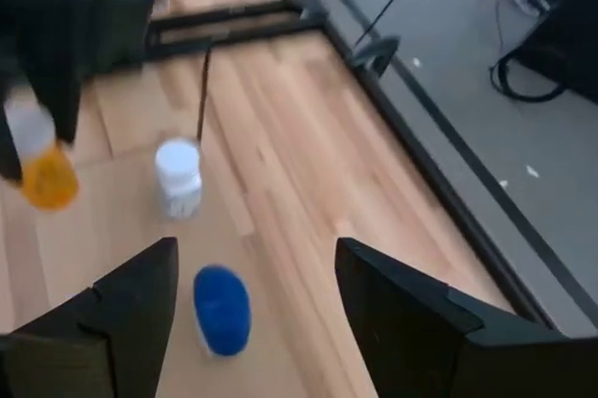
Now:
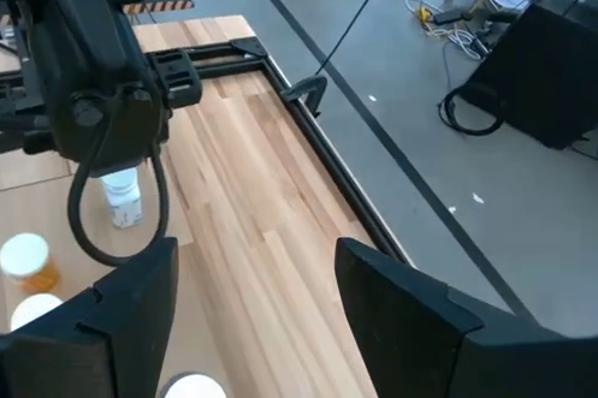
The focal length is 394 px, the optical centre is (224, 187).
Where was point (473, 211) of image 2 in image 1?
[526, 185]
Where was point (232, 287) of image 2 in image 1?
[302, 287]
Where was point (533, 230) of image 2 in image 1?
[596, 206]
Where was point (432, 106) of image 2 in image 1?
[484, 70]
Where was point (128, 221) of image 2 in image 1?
[185, 212]
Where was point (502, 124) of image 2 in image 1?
[564, 89]
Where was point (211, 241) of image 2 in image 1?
[274, 232]
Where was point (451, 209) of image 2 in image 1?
[503, 184]
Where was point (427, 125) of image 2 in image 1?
[478, 91]
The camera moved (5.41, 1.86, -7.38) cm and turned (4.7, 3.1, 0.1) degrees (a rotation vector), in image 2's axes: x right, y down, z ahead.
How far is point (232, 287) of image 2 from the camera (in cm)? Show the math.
Match in image 1: (302, 287)
Lens distortion: small
Without the rotation = (302, 287) rotated by (-4.7, -3.1, -0.1) degrees = (282, 321)
Shift in x = 282 - 232 = 50 px
Pixels from centre = 282 - 224 = 58 px
Depth = (focal length * move right - pixels from centre * move ahead) / shift = (394 * 5.41 - 58 * (-7.38)) / 50 = (2131.54 - (-428.04)) / 50 = 2559.58 / 50 = 51.2 cm
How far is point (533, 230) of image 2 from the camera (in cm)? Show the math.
Match in image 1: (596, 206)
Lens distortion: small
Without the rotation = (596, 206) rotated by (-4.7, -3.1, -0.1) degrees = (560, 236)
Shift in x = 560 - 533 = 27 px
Pixels from centre = 560 - 224 = 336 px
Depth = (focal length * move right - pixels from centre * move ahead) / shift = (394 * 5.41 - 336 * (-7.38)) / 27 = (2131.54 - (-2479.68)) / 27 = 4611.22 / 27 = 170.8 cm
